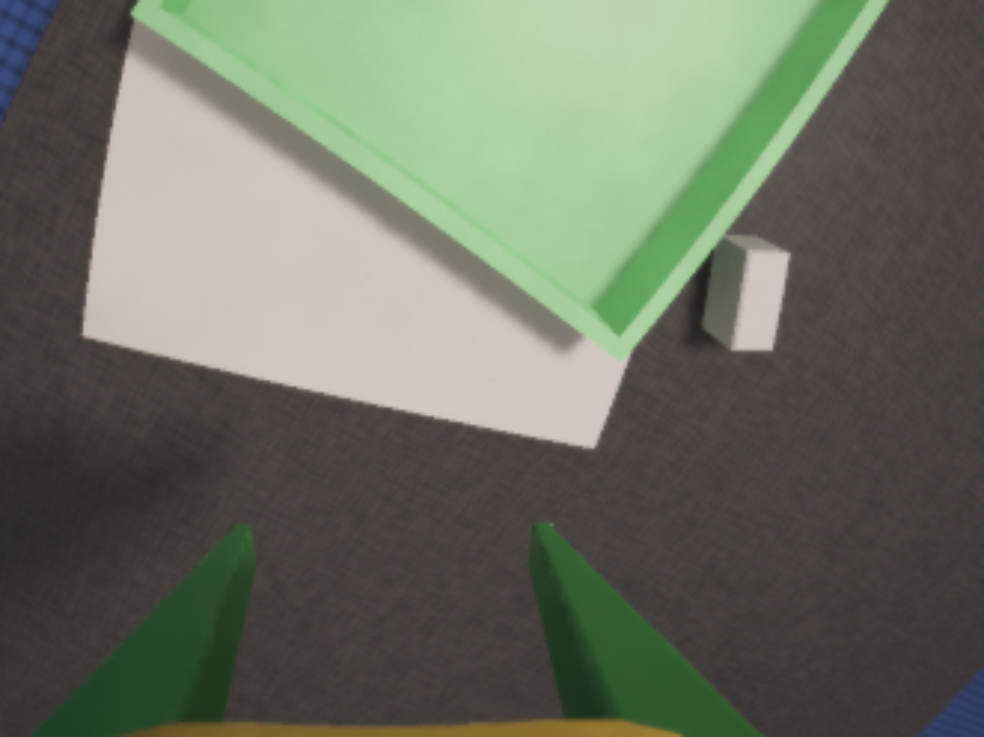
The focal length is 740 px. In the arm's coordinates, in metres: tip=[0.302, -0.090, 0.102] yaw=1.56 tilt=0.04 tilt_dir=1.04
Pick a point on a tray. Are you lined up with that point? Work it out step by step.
Tray: at (530, 25)
Going straight down, the gripper lands at: (374, 285)
Gap right in the image: about 0.061 m
Gap up in the image: about 0.106 m
Image right, in the arm's axes = (cos(yaw), sin(yaw)) = (cos(1.56), sin(1.56)) = (0.011, 1.000)
Image up, in the arm's axes = (-sin(yaw), cos(yaw)) = (-1.000, 0.011)
Move = gap right * image right + gap up * image up = 0.061 * (0.011, 1.000) + 0.106 * (-1.000, 0.011) = (-0.105, 0.062) m
Target = tip + move = (0.302, -0.090) + (-0.105, 0.062) = (0.197, -0.028) m
Distance to move = sqrt((-0.105)^2 + 0.062^2) = 0.122 m
Lined up (within 0.02 m)? 0.122 >= 0.02, so no
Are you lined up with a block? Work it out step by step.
Block: at (744, 292)
Going straight down, the gripper lands at: (374, 285)
Gap right in the image: about 0.150 m
Gap up in the image: about 0.005 m
Image right, in the arm's axes = (cos(yaw), sin(yaw)) = (cos(1.56), sin(1.56)) = (0.011, 1.000)
Image up, in the arm's axes = (-sin(yaw), cos(yaw)) = (-1.000, 0.011)
Move = gap right * image right + gap up * image up = 0.150 * (0.011, 1.000) + 0.005 * (-1.000, 0.011) = (-0.003, 0.150) m
Target = tip + move = (0.302, -0.090) + (-0.003, 0.150) = (0.299, 0.060) m
Distance to move = sqrt((-0.003)^2 + 0.150^2) = 0.150 m
Lined up (within 0.02 m)? 0.150 >= 0.02, so no
